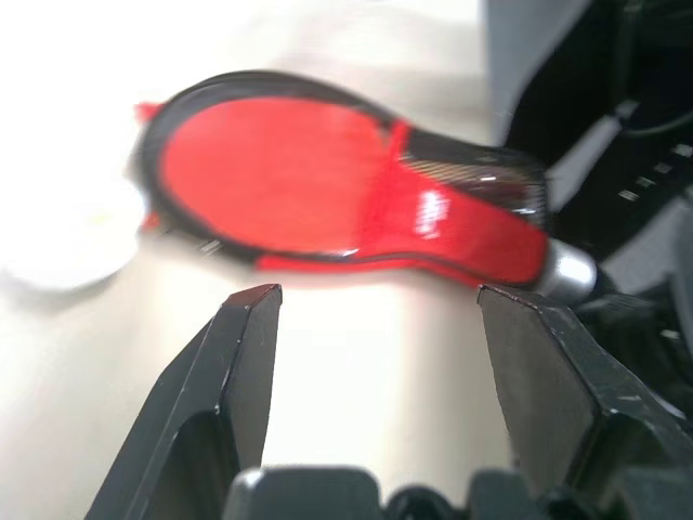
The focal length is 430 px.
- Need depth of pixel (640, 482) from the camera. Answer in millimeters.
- 54 mm or so.
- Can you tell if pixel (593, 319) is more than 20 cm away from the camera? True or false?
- True
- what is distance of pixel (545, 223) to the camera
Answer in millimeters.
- Its depth is about 271 mm.
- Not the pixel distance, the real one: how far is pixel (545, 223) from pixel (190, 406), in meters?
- They're about 0.262 m apart.
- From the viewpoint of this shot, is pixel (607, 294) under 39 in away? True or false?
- True
